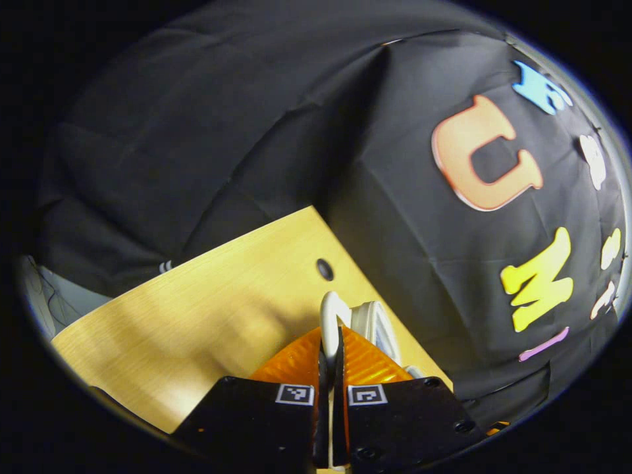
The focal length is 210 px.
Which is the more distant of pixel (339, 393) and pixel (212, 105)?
Pixel (212, 105) is deeper.
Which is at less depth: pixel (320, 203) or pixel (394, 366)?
Pixel (394, 366) is in front.
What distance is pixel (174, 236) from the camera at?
Close to 21.9 in.
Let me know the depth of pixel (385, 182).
Roughly 16.3 in from the viewpoint.
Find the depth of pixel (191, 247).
About 24.2 in from the camera.
